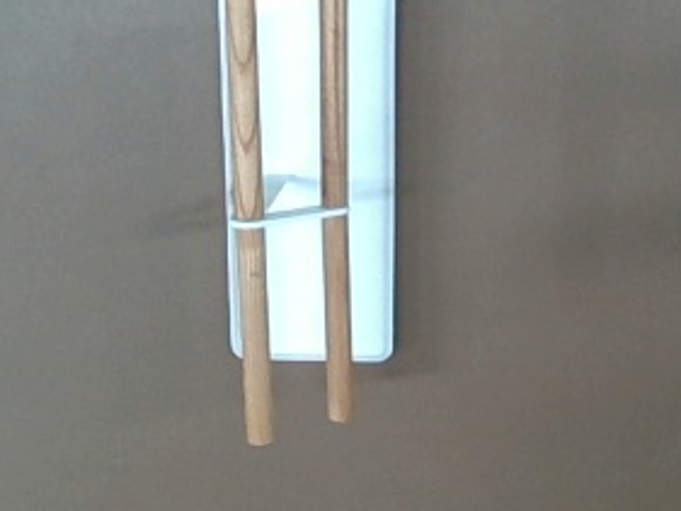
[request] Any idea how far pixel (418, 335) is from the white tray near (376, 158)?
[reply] 4.8 in.
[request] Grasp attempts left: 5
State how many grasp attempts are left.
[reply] 5 grasp attempts
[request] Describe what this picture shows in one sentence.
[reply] Two wooden sticks, with a thin white band stretched across them, extend in front of a white rectangular object with rounded corners against a plain brownish-grey background.
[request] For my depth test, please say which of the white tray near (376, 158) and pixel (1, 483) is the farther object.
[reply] Pixel (1, 483).
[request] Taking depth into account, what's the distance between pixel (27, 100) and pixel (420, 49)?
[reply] 9.7 in.
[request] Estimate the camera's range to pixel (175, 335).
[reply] 25.0 in.
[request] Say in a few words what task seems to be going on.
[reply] Possibly reaching toward a white object
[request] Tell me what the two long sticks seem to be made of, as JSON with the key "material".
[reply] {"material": "wood"}
